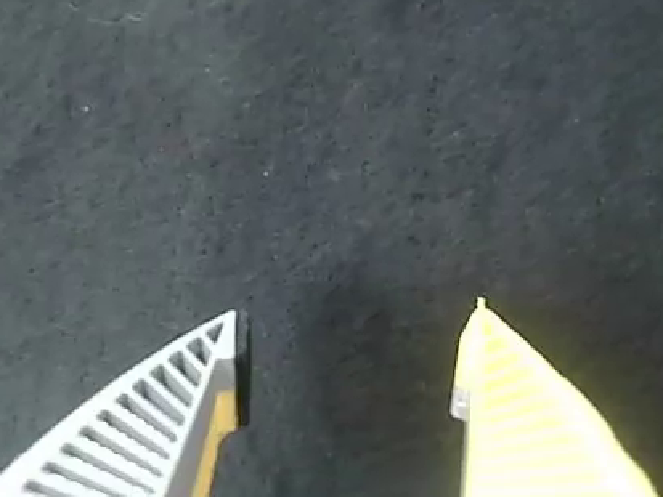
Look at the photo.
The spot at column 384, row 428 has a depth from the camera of 0.139 meters.
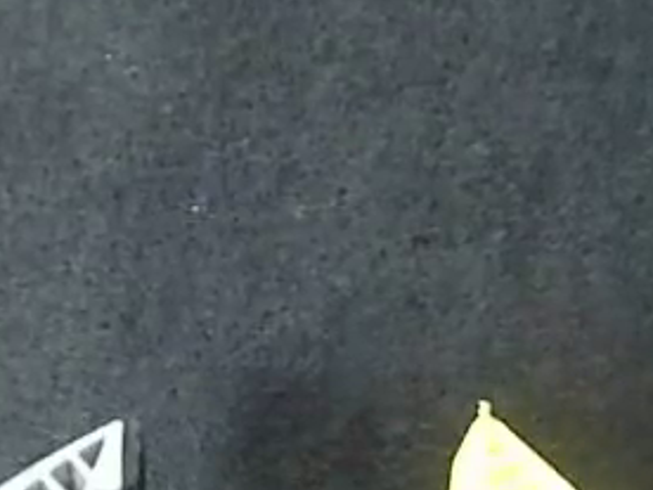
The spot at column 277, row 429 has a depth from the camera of 0.138 meters.
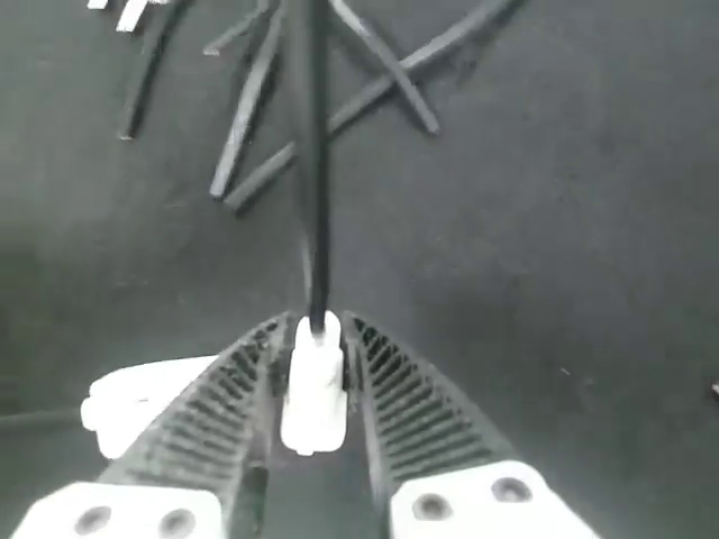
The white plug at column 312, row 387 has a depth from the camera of 0.121 meters.
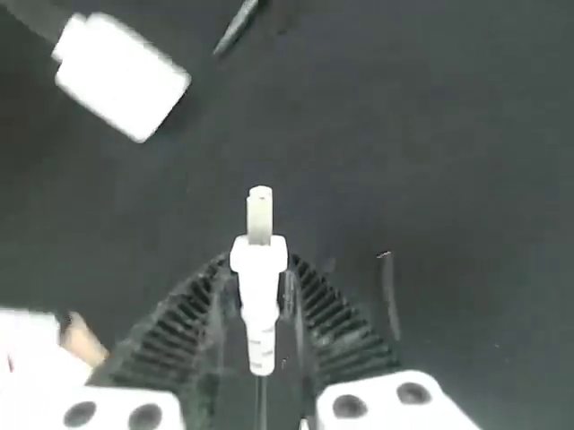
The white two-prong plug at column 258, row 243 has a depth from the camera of 0.119 meters.
